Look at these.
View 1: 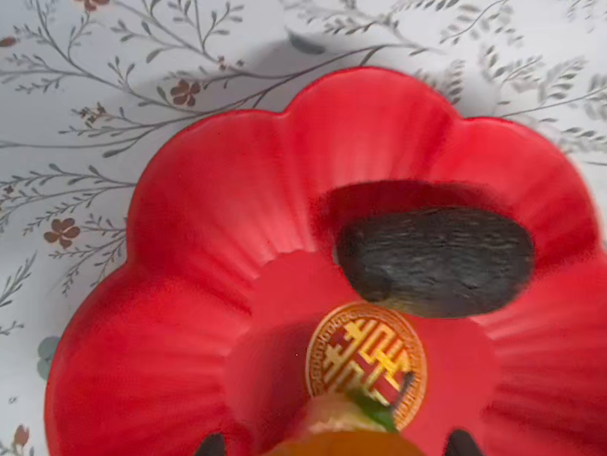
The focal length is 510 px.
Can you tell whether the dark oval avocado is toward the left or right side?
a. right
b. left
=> a.
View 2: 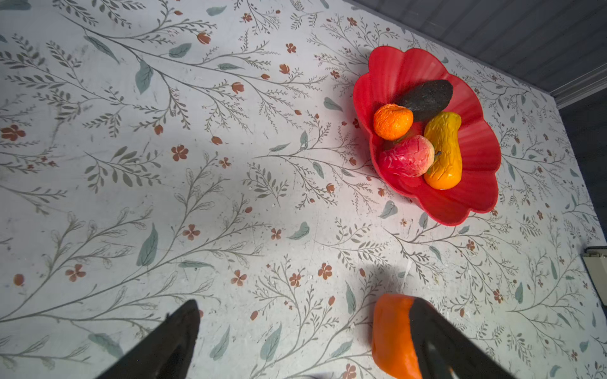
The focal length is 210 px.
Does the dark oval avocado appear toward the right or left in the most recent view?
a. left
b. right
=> b.
